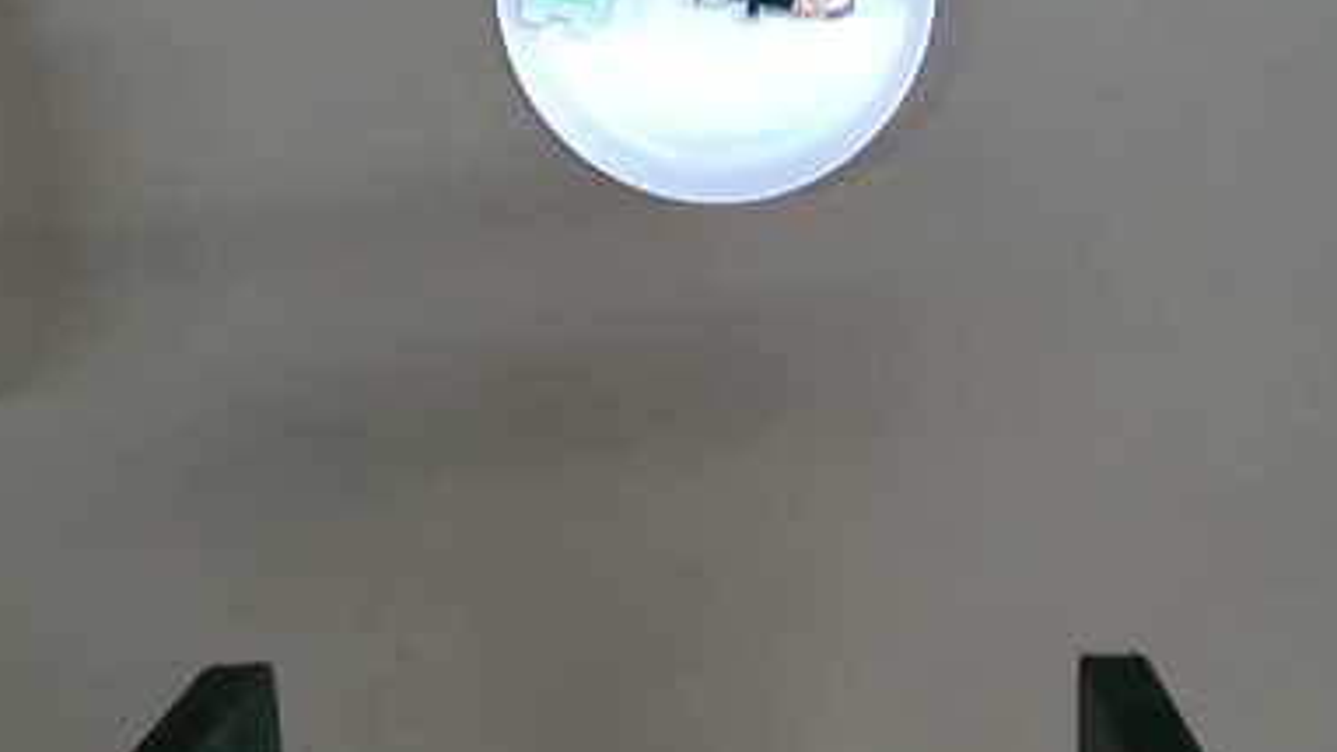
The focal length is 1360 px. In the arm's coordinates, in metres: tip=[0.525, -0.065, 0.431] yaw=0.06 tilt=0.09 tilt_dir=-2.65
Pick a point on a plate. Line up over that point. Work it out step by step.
Plate: at (722, 134)
Spot straight below the gripper: (814, 178)
Offset right in the picture ≈ -0.040 m
Offset up in the picture ≈ 0.017 m
Picture right, in the arm's axes = (cos(yaw), sin(yaw)) = (cos(0.06), sin(0.06)) = (0.998, 0.060)
Picture up, in the arm's axes = (-sin(yaw), cos(yaw)) = (-0.060, 0.998)
Move = offset right · picture right + offset up · picture up = -0.040 · (0.998, 0.060) + 0.017 · (-0.060, 0.998) = (-0.041, 0.015) m
Target = tip + move = (0.525, -0.065) + (-0.041, 0.015) = (0.484, -0.050) m
Length of the move = √((-0.041)² + 0.015²) = 0.044 m
Lined up already (within 0.02 m)? 0.044 ≥ 0.02, so no
